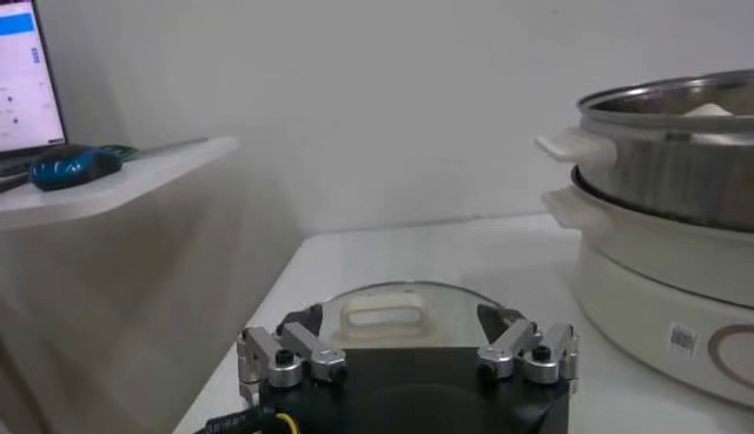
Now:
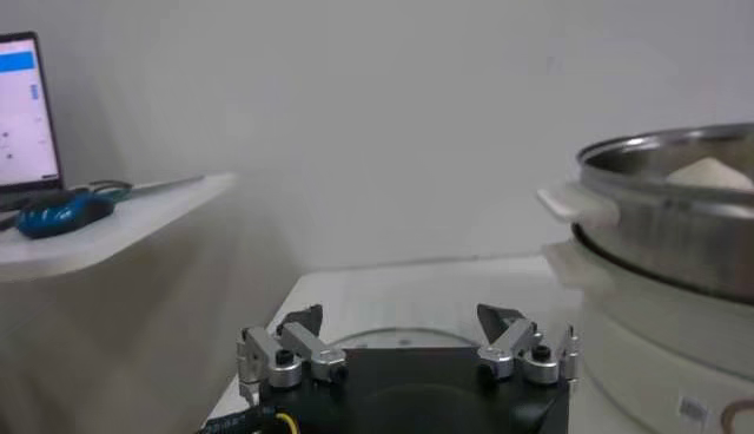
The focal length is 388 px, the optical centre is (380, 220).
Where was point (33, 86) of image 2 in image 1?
[34, 50]
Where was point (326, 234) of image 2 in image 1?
[330, 196]
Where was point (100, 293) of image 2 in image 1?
[110, 258]
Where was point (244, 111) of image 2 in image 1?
[246, 73]
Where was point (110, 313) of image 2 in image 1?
[120, 278]
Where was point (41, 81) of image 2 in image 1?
[42, 45]
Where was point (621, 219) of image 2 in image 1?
[619, 158]
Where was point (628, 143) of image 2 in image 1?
[629, 93]
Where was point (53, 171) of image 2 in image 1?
[59, 136]
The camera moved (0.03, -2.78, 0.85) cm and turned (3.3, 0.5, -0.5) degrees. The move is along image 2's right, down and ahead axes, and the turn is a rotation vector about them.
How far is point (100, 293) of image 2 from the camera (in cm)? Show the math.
In image 1: (110, 258)
Lens distortion: small
With the camera's turn undone = (110, 258) rotated by (-3.3, -0.5, 0.5) degrees = (103, 279)
Disparity in y = 279 - 293 = -14 px
Pixels from centre = 279 - 220 = 59 px
Depth = (focal length * move down - pixels from centre * move ahead) / disparity = (388 * (-2.78) - 59 * 0.85) / (-14) = (-1078.64 - 50.15) / (-14) = -1128.79 / (-14) = 80.6 cm
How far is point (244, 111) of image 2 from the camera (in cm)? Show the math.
In image 1: (246, 73)
Lens distortion: small
With the camera's turn undone = (246, 73) rotated by (-3.3, -0.5, 0.5) degrees = (246, 96)
Disparity in y = 96 - 111 = -15 px
Pixels from centre = 96 - 220 = -124 px
Depth = (focal length * move down - pixels from centre * move ahead) / disparity = (388 * (-2.78) - (-124) * 0.85) / (-15) = (-1078.64 - (-105.4)) / (-15) = -973.24 / (-15) = 64.9 cm
